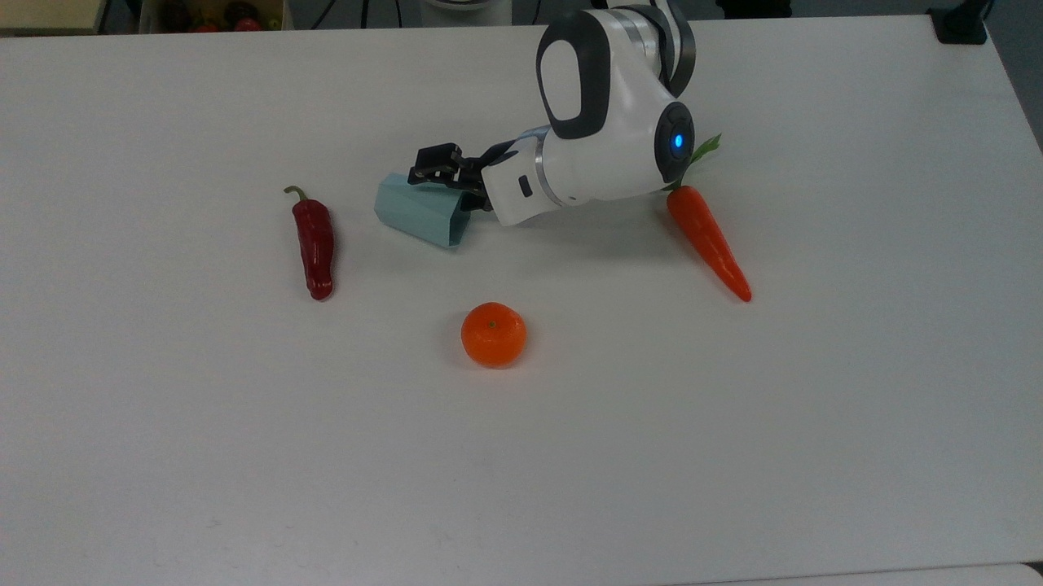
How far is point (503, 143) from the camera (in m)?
0.79
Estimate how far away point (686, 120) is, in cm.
66.3
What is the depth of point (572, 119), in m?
0.67
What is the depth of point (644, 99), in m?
0.64
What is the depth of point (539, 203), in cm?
73.5
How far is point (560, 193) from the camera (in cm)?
72.8
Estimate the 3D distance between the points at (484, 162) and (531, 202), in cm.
9.5
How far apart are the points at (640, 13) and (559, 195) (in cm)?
19.1
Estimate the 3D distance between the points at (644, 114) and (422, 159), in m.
0.29
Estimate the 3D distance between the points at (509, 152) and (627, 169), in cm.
13.3
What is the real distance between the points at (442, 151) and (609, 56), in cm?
23.2
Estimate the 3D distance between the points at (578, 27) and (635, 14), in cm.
7.9
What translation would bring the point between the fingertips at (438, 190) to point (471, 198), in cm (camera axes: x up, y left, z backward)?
-0.8, -4.0, -1.5
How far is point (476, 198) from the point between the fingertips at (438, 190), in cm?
4.8
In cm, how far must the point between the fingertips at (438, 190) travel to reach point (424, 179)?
5.6
